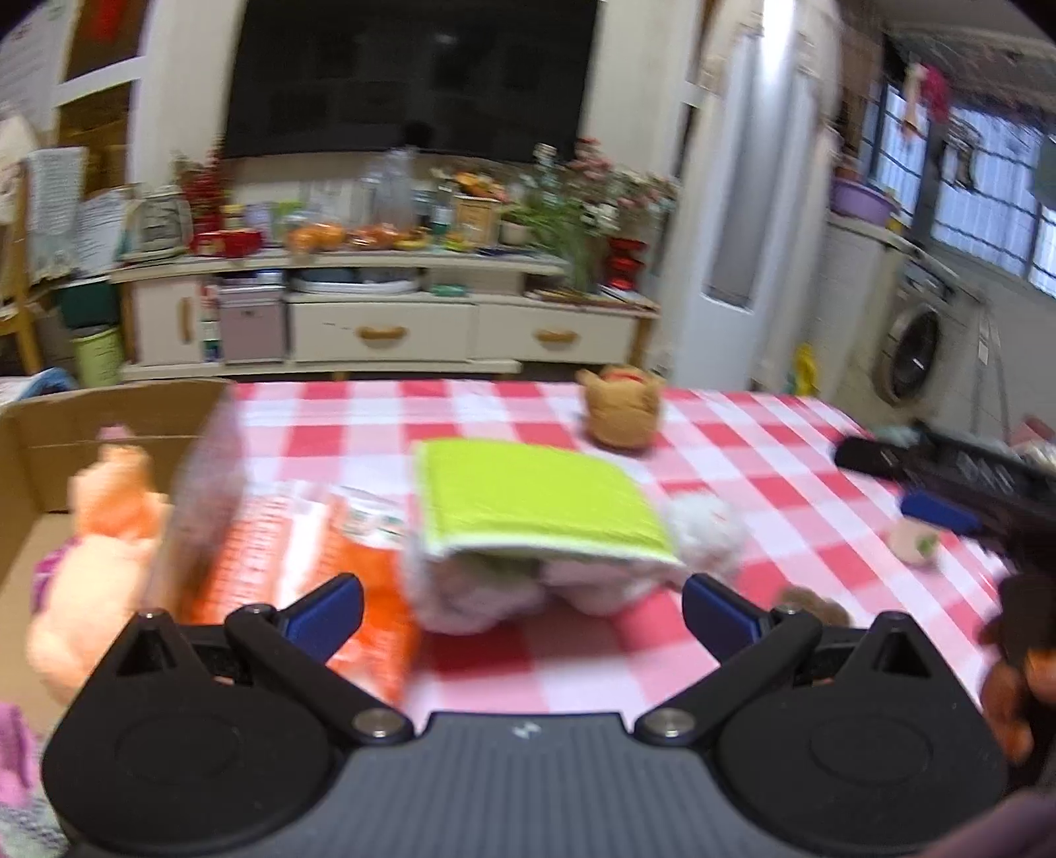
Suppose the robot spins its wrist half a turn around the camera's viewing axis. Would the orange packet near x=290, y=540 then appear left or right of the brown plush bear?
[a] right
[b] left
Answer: a
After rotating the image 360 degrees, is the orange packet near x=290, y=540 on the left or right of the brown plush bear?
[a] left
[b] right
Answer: a
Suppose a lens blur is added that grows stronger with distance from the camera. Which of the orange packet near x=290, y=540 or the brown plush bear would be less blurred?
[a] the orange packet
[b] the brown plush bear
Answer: a
